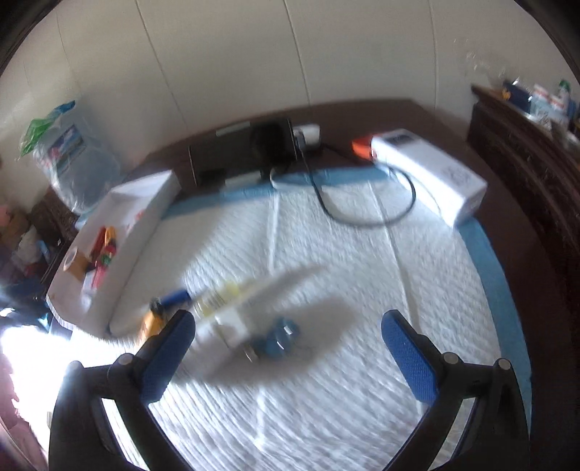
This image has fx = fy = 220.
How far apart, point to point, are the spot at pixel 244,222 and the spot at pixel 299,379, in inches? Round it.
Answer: 7
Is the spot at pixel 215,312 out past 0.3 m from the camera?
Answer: No
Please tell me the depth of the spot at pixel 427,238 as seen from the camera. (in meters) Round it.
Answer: 0.19
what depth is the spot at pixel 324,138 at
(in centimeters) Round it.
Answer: 36
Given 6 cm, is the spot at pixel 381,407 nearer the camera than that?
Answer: No
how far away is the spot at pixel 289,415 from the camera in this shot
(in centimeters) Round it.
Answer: 13
